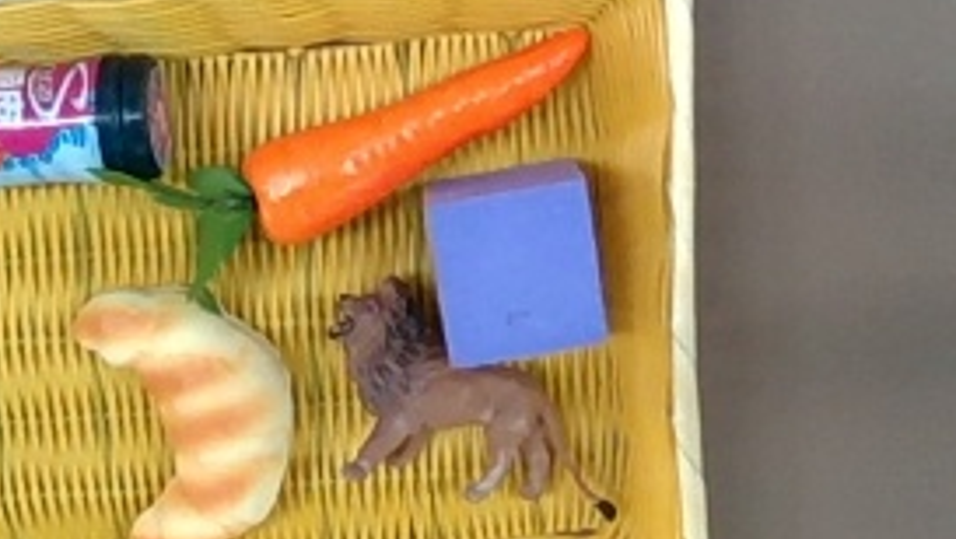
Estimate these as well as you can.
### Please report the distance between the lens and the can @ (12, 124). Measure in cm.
48.9 centimetres.

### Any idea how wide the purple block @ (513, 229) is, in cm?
6.0 centimetres.

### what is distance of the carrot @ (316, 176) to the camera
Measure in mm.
507 millimetres.

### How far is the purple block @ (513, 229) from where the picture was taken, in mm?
492 millimetres.

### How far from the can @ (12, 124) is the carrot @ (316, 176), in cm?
11.1 centimetres.

